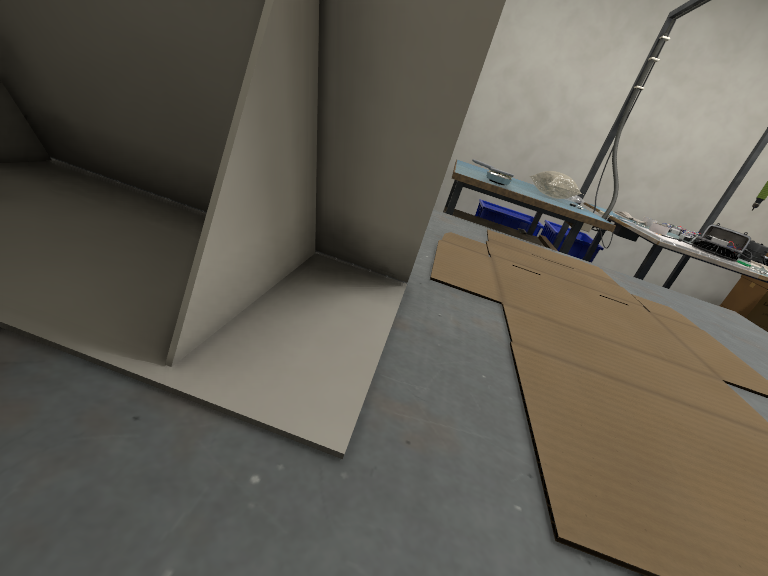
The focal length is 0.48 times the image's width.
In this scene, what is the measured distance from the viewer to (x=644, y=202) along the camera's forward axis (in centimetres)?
364.5

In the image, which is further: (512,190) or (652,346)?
(512,190)

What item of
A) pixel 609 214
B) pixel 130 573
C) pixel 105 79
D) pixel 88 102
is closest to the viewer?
pixel 130 573

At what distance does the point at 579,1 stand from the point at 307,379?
422.7 centimetres

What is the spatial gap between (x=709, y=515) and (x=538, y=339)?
0.14 metres

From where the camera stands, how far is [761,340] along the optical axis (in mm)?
517

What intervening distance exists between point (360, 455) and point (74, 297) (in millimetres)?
158

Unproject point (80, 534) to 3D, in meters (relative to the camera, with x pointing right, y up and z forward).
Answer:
(-0.083, -0.067, 0.104)

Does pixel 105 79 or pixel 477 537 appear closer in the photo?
pixel 477 537

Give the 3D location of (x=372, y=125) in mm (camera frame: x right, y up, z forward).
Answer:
(-7, 95, 222)

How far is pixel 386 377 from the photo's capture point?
0.20 m

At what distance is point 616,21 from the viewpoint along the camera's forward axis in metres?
3.19

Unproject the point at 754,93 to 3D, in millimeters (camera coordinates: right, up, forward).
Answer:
(3114, 1635, 3197)

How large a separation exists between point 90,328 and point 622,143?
4.28m

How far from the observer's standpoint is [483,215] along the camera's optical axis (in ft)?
10.87

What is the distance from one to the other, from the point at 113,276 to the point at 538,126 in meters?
4.03

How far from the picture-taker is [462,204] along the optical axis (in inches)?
156.13

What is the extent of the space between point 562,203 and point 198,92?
2.31 metres

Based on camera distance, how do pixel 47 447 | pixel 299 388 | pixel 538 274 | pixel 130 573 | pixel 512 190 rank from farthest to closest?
pixel 512 190 > pixel 538 274 > pixel 299 388 > pixel 47 447 > pixel 130 573

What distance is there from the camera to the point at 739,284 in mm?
3352

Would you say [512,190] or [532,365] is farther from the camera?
[512,190]

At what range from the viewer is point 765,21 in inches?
119.02

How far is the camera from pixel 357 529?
0.418ft
